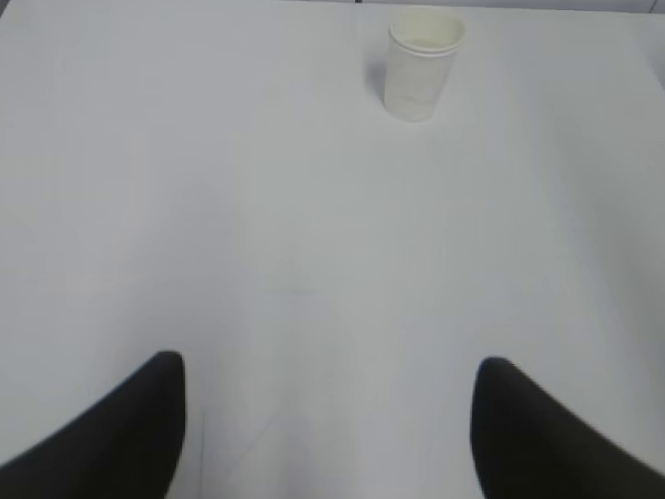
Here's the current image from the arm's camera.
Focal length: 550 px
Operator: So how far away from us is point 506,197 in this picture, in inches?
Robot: Roughly 19.3 inches.
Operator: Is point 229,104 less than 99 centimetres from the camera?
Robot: Yes.
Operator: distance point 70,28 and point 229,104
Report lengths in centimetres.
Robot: Roughly 21.4 centimetres.
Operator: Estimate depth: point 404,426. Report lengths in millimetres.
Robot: Roughly 357 millimetres.
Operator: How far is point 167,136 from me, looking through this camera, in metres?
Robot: Roughly 0.501 metres.
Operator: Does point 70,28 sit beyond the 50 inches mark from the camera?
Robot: No.
